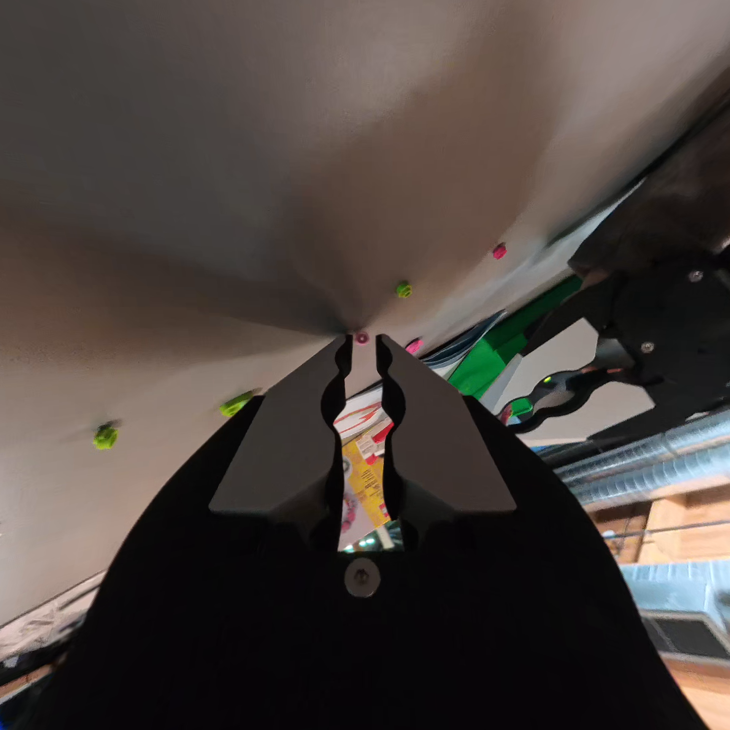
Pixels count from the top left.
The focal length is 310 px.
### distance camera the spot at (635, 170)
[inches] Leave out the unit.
7.5

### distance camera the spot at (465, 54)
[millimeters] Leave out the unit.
66

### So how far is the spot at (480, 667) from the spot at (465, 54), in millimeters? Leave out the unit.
111

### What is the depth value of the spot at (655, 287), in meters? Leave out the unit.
0.168

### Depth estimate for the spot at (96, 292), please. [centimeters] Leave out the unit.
6.5

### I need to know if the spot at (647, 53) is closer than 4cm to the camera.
No

